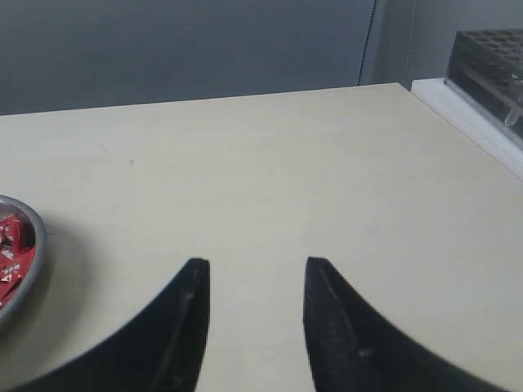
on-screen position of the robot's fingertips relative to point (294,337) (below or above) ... above
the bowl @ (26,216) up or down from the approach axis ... down
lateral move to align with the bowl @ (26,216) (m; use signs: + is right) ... -0.21
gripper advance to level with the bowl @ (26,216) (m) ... 0.23
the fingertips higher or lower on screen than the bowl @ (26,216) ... lower
